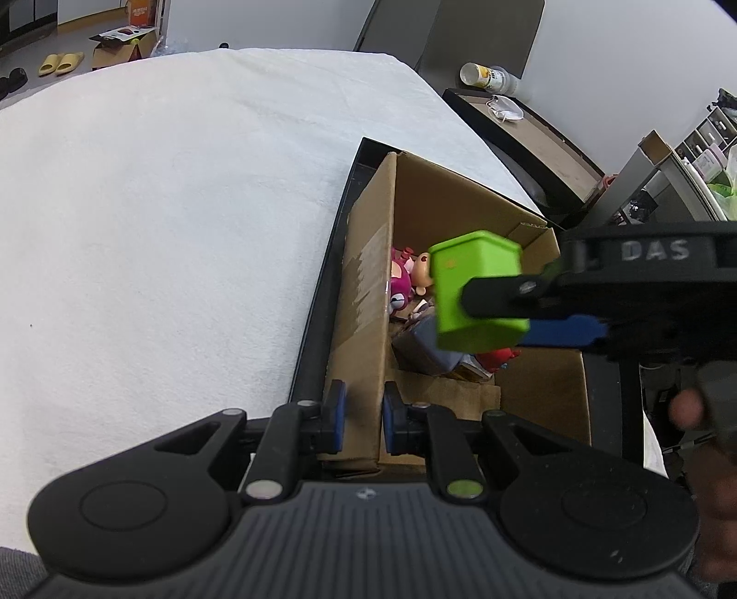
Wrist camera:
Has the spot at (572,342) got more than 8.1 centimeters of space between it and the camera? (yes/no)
Yes
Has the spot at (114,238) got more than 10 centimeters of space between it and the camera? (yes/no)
Yes
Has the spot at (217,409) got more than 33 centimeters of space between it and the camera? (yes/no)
No
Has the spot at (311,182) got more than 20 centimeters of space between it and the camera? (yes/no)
Yes
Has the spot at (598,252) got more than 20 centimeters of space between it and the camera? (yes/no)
No
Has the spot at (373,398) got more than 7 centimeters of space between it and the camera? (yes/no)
Yes
